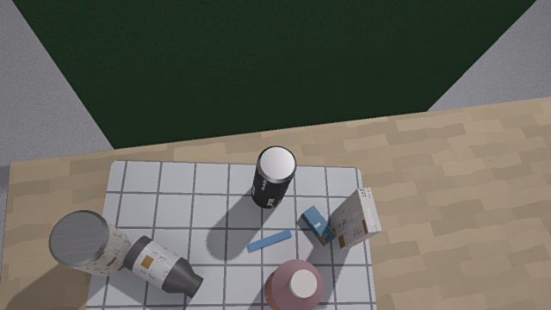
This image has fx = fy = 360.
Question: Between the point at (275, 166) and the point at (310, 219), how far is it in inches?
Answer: 5 in

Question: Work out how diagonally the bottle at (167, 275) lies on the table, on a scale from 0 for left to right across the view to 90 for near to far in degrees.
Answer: 28°

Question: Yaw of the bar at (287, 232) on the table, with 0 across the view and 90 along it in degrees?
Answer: 21°

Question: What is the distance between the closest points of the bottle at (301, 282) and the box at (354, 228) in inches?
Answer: 3 in

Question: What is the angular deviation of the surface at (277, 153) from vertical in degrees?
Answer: 90°

